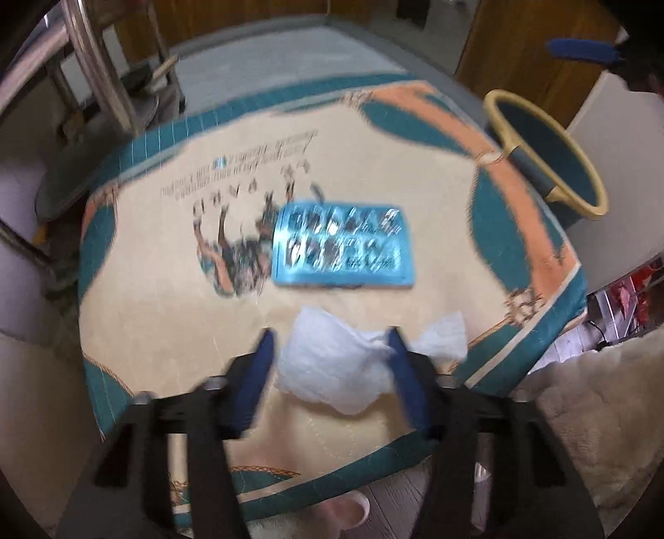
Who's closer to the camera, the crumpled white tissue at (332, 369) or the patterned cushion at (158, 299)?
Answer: Looks like the crumpled white tissue.
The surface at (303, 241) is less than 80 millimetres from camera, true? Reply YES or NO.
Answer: NO
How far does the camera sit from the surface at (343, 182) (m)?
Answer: About 0.208 metres from the camera.
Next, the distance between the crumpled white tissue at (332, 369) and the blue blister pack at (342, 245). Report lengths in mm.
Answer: Just about 91 millimetres.
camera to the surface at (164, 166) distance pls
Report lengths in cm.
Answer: 21.3 centimetres from the camera.
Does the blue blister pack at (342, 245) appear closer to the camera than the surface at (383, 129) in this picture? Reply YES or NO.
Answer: YES
